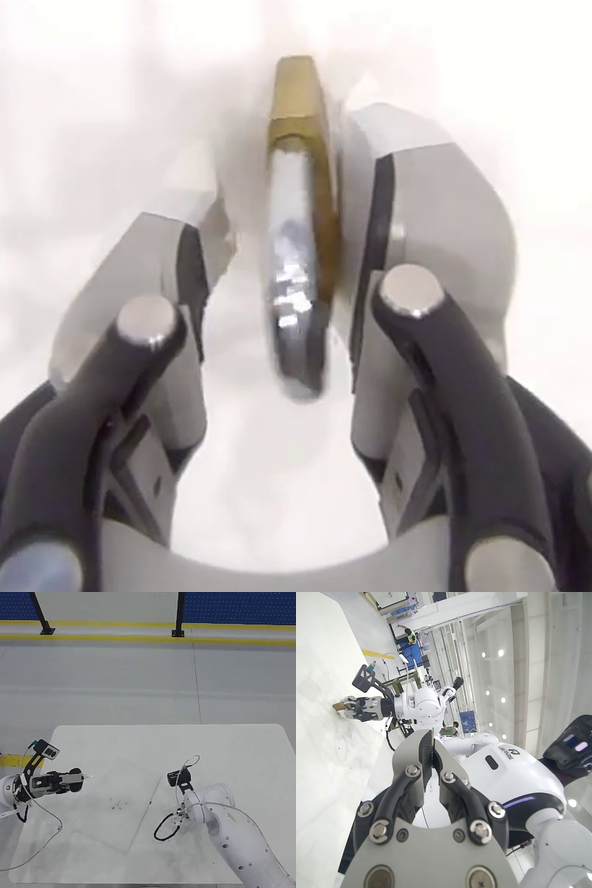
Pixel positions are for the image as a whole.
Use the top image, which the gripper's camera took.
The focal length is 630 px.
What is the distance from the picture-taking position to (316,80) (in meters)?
0.119

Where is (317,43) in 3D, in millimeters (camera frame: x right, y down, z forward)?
(4, -52, 121)

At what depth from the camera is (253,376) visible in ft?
0.585

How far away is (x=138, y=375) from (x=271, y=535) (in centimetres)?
15.8

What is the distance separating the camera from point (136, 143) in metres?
0.133

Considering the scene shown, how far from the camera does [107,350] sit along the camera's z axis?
3.22 inches

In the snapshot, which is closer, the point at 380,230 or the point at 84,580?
the point at 84,580

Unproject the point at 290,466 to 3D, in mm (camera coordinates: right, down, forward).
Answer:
(-2, 50, 201)

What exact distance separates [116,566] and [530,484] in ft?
0.138

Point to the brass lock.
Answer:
(297,111)

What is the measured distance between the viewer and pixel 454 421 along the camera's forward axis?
72 mm

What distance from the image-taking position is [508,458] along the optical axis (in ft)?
0.228

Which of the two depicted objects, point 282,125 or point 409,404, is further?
point 282,125

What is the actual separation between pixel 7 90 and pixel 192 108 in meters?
0.039

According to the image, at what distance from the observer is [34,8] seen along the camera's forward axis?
11.4 centimetres

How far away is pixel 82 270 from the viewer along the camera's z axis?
154 mm

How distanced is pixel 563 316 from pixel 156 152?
0.114m
